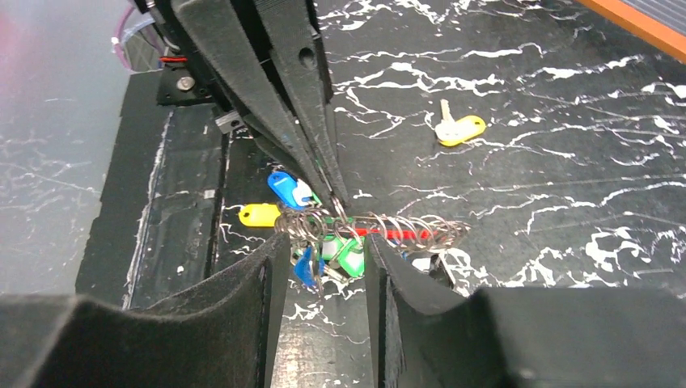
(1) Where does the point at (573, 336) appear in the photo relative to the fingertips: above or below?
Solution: Below.
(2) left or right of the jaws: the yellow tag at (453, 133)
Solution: Right.
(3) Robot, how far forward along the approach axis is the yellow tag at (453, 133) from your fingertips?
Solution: 17.6cm.
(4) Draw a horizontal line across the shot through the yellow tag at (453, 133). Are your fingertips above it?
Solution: No.
